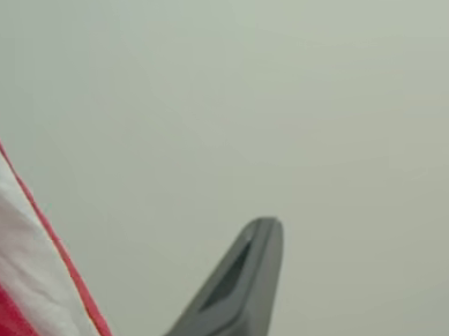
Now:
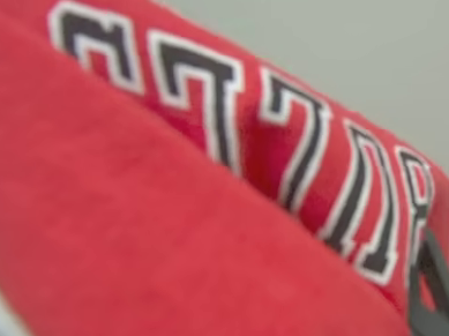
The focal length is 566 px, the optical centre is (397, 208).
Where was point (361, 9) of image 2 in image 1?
[263, 172]
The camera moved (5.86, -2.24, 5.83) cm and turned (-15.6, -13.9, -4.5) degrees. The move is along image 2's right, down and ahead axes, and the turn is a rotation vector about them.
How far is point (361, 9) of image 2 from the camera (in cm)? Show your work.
In image 1: (263, 172)
Lens distortion: small
With the camera's turn undone = (263, 172) rotated by (15.6, 13.9, 4.5) degrees = (409, 8)
Shift in x = 409 - 361 = 48 px
Pixels from centre = 409 - 397 = 12 px
Depth = (focal length * move right - pixels from centre * move ahead) / shift = (566 * 5.86 - 12 * 5.83) / 48 = (3316.76 - 69.96) / 48 = 3246.8 / 48 = 67.6 cm
